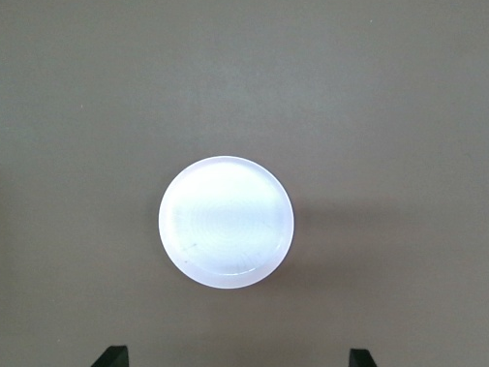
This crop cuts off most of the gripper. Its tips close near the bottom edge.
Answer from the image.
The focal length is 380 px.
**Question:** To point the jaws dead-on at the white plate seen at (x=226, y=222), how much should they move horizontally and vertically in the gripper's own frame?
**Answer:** Left by 4.3 centimeters and up by 1.6 centimeters

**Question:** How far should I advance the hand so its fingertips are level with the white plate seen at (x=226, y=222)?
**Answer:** 36.6 centimeters

